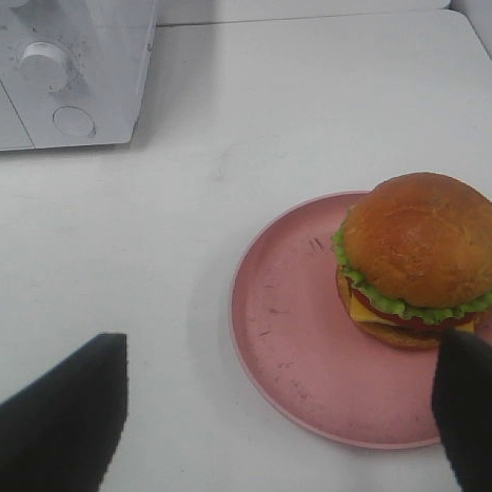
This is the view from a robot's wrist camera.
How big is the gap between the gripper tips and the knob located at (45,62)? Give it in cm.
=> The knob located at (45,62) lies roughly 39.7 centimeters from the fingertips.
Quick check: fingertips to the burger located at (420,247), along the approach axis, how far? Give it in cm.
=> Depth-wise, along the approach, the burger located at (420,247) lies in front of the fingers by 19.2 centimeters.
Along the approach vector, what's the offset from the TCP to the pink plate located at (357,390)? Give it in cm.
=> Projected onto the approach axis, the distance from the fingertips to the pink plate located at (357,390) comes to 19.2 centimeters.
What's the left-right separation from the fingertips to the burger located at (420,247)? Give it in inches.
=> To be in line with the burger located at (420,247), the fingertips should slide 3.5 inches right.
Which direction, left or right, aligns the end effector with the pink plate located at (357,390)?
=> The pink plate located at (357,390) lies to the gripper's right.
